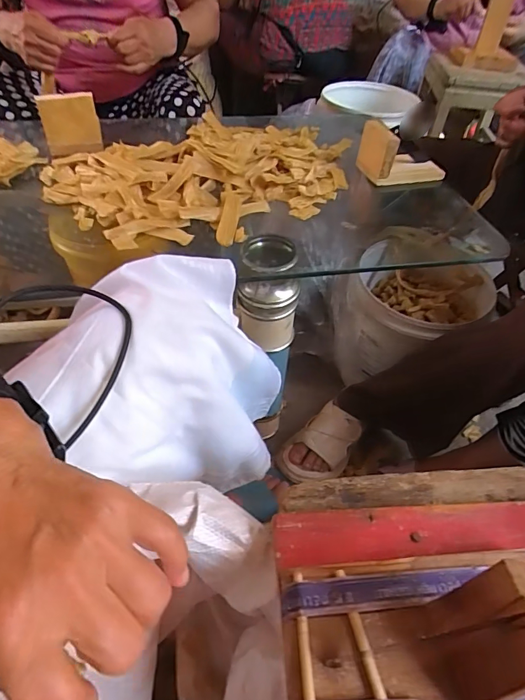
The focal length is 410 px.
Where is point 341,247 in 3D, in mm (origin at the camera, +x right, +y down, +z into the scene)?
(163, -212, 852)

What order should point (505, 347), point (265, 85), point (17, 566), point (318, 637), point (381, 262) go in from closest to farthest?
point (17, 566) < point (318, 637) < point (505, 347) < point (381, 262) < point (265, 85)

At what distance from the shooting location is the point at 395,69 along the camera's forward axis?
1.28 meters

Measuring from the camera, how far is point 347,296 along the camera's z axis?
78.0 cm

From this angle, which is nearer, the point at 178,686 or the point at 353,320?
the point at 178,686

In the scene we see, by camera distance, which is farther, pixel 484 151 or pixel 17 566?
pixel 484 151

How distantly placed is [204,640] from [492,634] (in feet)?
0.93

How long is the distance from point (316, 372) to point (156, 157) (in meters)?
0.55

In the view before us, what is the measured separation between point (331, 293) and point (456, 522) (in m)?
0.56

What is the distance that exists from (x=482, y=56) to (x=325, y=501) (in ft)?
4.18

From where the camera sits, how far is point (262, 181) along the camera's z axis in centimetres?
55.6

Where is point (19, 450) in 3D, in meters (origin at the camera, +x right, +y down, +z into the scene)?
(-0.126, 0.052, 0.213)

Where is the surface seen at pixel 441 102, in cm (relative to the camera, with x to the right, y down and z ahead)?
(44.1, -61.0, 101.8)

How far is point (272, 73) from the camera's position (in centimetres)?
145.3

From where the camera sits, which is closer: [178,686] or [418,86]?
[178,686]

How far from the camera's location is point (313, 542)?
281 millimetres

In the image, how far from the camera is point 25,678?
15.8 centimetres

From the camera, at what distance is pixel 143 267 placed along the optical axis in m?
0.38

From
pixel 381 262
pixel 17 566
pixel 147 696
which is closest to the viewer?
pixel 17 566

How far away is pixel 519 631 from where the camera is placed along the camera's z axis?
18.3 cm

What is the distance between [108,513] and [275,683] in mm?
192

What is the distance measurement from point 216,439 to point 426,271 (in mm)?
649

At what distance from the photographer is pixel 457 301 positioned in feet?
2.63
